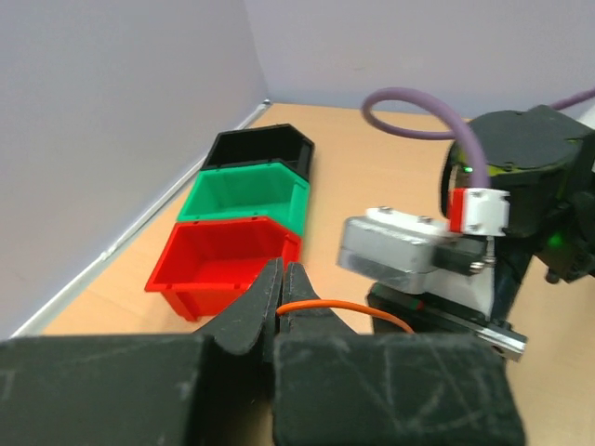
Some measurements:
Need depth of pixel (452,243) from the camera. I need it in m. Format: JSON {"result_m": 0.146}
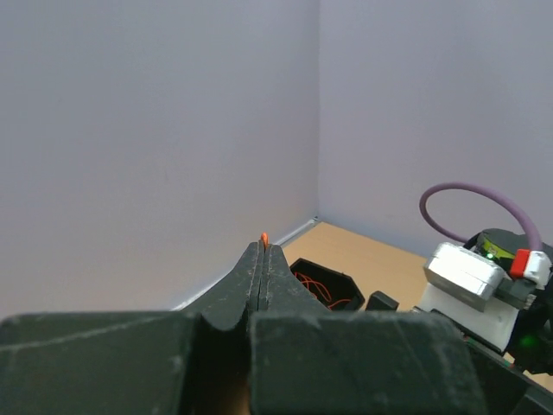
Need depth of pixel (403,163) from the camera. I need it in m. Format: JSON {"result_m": 0.916}
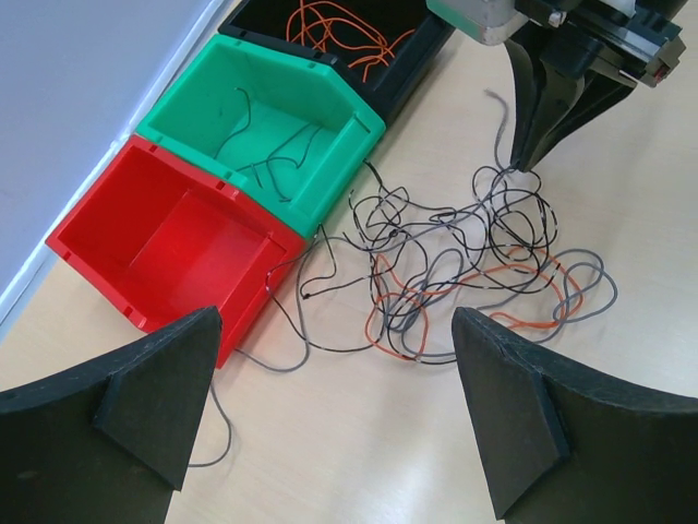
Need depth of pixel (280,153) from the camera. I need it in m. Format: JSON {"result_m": 0.414}
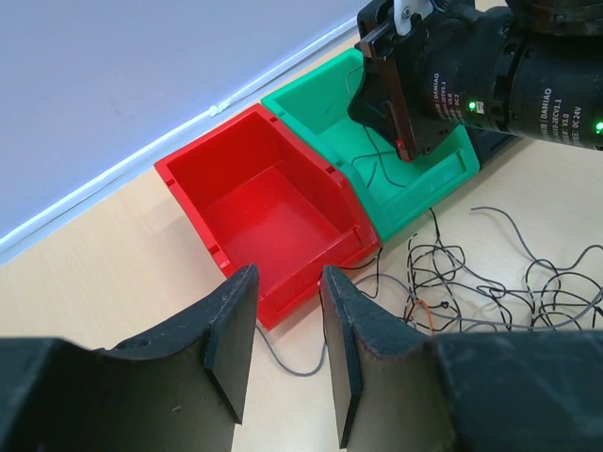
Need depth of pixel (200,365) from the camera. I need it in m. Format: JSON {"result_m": 0.072}
